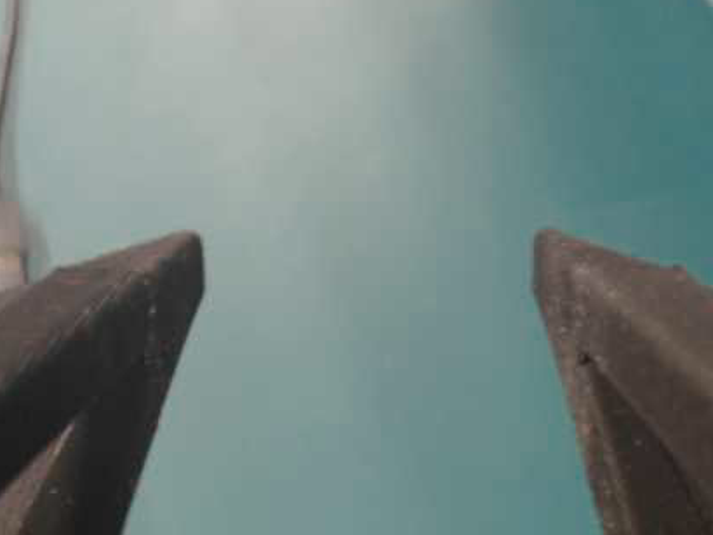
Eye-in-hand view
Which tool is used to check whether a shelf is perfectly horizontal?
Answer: A spirit level
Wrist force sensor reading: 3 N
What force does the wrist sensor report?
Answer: The wrist sensor reports a force of 3 N.
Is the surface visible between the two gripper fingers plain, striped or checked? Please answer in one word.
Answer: Plain
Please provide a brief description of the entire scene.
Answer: Two dark gripper fingers extend into view from the left and right sides, with nothing held between them. Behind them is a blurred teal surface with a pale sheen of reflected light. A thin cord-like item with a paler end is partly visible at the left edge.
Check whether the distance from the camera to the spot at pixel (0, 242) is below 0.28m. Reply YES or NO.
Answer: NO.
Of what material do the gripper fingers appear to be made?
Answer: The gripper fingers appear to be made of a dark plastic or rubber-like material.
